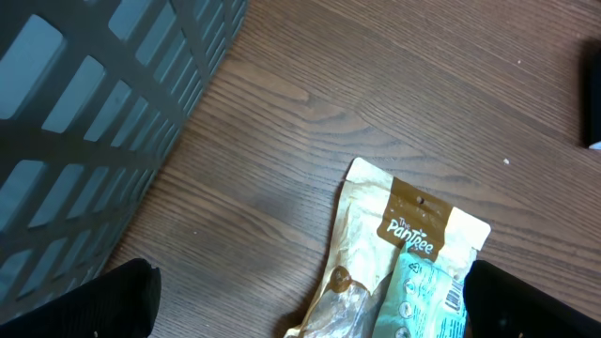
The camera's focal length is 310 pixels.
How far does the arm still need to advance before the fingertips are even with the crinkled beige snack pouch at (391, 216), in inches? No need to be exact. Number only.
6
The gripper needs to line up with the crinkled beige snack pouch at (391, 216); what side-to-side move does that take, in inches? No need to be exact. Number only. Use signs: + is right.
+3
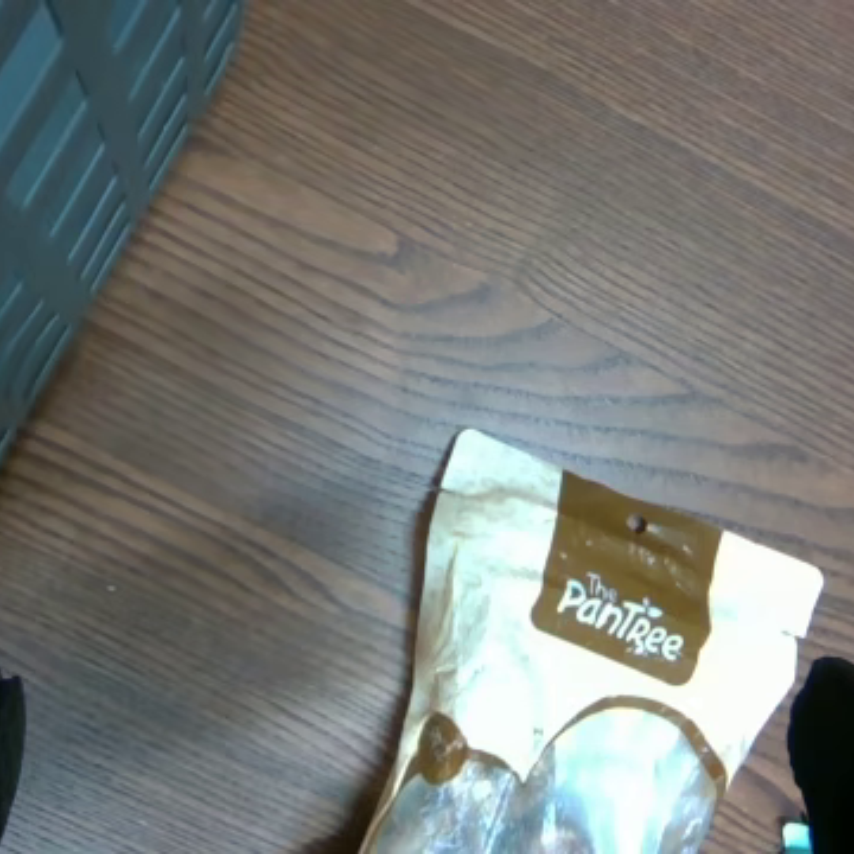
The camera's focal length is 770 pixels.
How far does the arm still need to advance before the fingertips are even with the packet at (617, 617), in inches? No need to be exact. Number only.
6
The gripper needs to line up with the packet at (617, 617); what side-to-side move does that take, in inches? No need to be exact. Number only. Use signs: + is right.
+3
